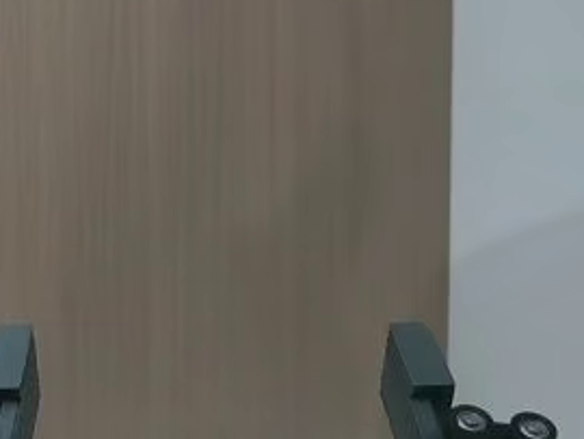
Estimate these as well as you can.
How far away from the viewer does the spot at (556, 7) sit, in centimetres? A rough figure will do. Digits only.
77
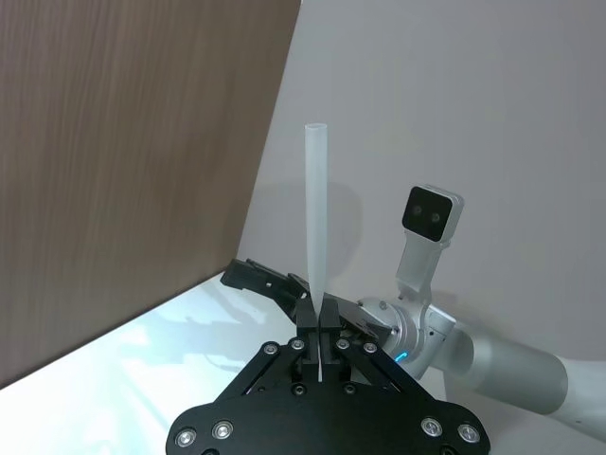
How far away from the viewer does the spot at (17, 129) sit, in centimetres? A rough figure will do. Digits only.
32
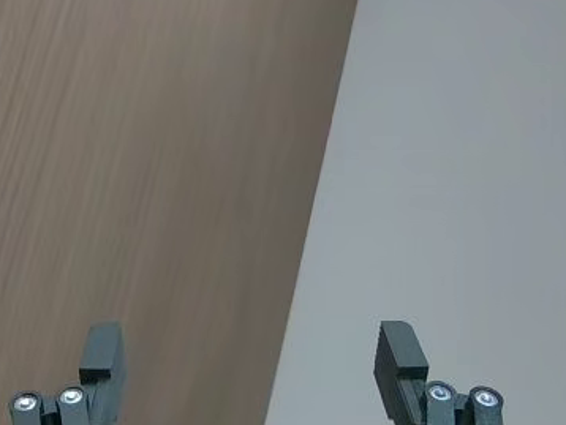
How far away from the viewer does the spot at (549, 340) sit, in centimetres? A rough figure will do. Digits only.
75
